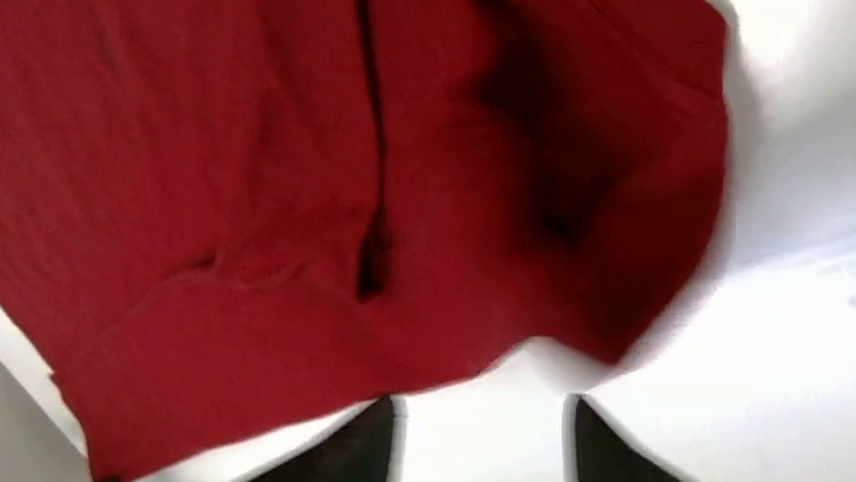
How far from the tips of my gripper is the red cloth at pixel (x=295, y=181), in cm? No need to be exact.
The red cloth at pixel (x=295, y=181) is 16cm away.
